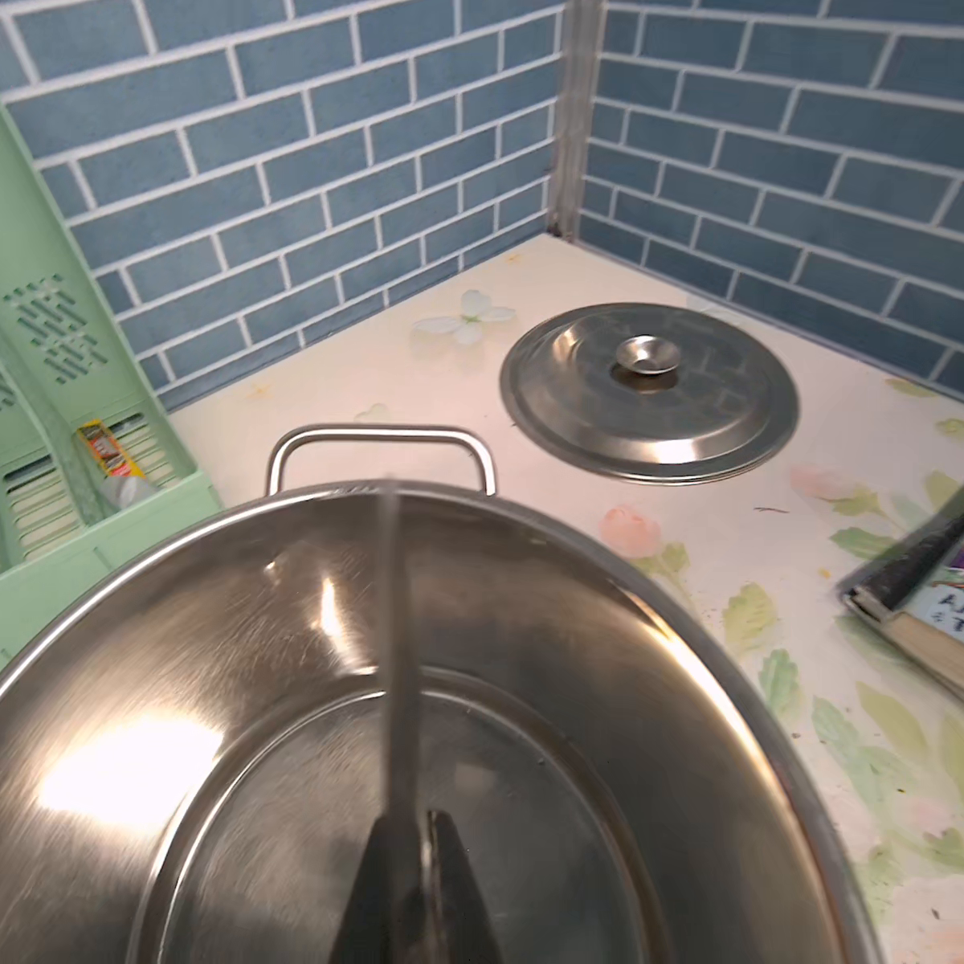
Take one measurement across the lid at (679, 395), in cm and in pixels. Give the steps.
Real size ≈ 26.0 cm
Opposite edges: (501, 379), (798, 406)
Apparent size = √((798 − 501)² + (406 − 379)²) = 298 px
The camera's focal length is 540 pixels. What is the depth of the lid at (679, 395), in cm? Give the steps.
Depth = focal length × real size ÷ apparent size = 540 × 26.0 ÷ 298 = 47.1 cm
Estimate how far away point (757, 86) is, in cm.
52.0
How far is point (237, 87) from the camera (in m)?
0.469
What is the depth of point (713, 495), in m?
0.424
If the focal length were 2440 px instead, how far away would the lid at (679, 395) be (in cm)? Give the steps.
Depth = focal length × real size ÷ apparent size = 2440 × 26.0 ÷ 298 = 212.9 cm
